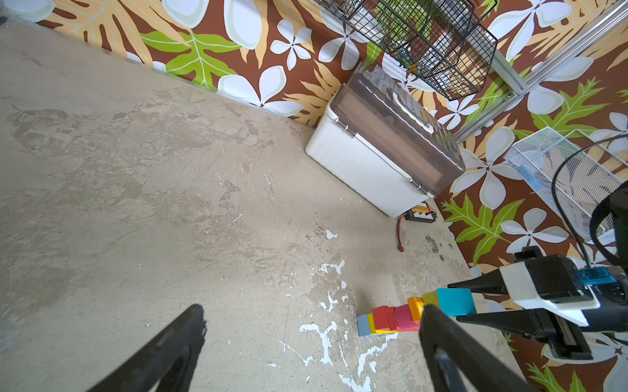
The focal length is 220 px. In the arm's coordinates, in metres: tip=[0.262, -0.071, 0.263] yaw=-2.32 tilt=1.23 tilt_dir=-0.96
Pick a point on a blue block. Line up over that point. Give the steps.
Blue block: pixel (456, 304)
Where the gripper would land: (201, 369)
Offset right in the image ≈ 0.257 m
Offset up in the image ≈ 0.056 m
Image right, in the arm's axes = (cos(yaw), sin(yaw)) = (cos(-2.32), sin(-2.32)) = (-0.681, -0.732)
Image up, in the arm's axes = (-sin(yaw), cos(yaw)) = (0.732, -0.681)
Move = offset right * image right + offset up * image up = 0.257 * (-0.681, -0.732) + 0.056 * (0.732, -0.681) = (-0.134, -0.226) m
Goal = tip + move = (0.262, -0.071) + (-0.134, -0.226) = (0.128, -0.297) m
Distance to move = sqrt((-0.134)^2 + (-0.226)^2) = 0.263 m
Already lined up (within 0.02 m)? 0.263 >= 0.02, so no
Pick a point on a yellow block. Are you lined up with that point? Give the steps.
Yellow block: pixel (415, 302)
Where the gripper would land: (201, 369)
Offset right in the image ≈ 0.242 m
Offset up in the image ≈ 0.067 m
Image right, in the arm's axes = (cos(yaw), sin(yaw)) = (cos(-2.32), sin(-2.32)) = (-0.681, -0.732)
Image up, in the arm's axes = (-sin(yaw), cos(yaw)) = (0.732, -0.681)
Move = offset right * image right + offset up * image up = 0.242 * (-0.681, -0.732) + 0.067 * (0.732, -0.681) = (-0.116, -0.223) m
Goal = tip + move = (0.262, -0.071) + (-0.116, -0.223) = (0.146, -0.294) m
Distance to move = sqrt((-0.116)^2 + (-0.223)^2) = 0.251 m
Lined up (within 0.02 m)? 0.251 >= 0.02, so no
